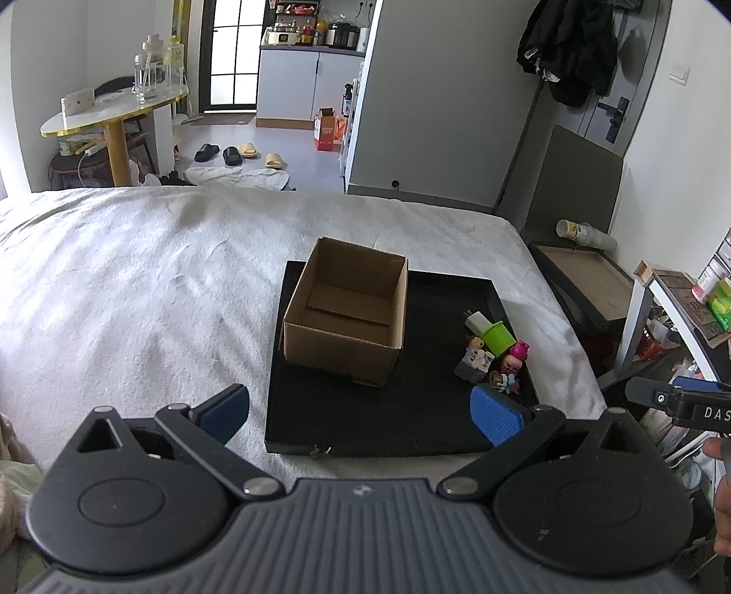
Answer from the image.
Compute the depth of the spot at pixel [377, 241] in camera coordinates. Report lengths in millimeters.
775mm
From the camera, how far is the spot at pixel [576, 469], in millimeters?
57mm
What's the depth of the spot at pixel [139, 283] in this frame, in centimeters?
56.4cm
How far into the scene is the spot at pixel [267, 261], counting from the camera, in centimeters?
66.2cm
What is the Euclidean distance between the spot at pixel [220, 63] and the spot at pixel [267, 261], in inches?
121.4in
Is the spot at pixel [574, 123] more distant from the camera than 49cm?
yep
